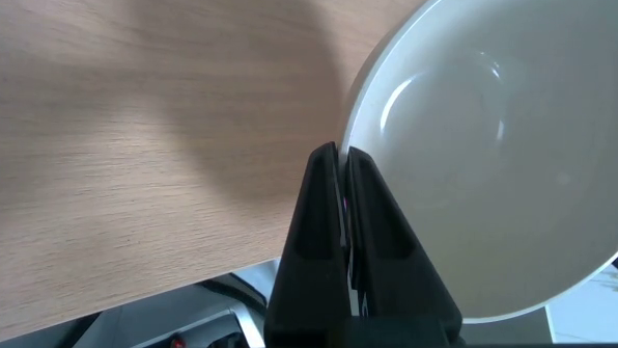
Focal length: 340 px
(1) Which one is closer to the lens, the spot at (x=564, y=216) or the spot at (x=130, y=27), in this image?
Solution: the spot at (x=130, y=27)
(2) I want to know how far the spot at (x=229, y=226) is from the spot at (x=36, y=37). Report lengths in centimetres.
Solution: about 8.8 centimeters
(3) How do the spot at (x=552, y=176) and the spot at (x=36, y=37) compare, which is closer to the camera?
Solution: the spot at (x=36, y=37)
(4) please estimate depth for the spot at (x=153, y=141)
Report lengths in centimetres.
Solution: about 12.3 centimeters
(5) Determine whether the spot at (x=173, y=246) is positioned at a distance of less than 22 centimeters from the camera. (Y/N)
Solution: Y
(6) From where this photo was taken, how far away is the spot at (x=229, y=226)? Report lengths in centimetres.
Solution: about 13.8 centimeters
